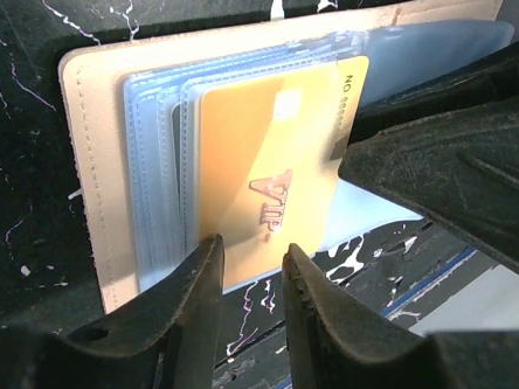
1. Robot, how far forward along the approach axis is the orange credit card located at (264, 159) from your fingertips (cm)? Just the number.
1.3
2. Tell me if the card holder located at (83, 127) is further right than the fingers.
No.
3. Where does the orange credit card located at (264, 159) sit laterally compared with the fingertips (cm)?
0.4 right
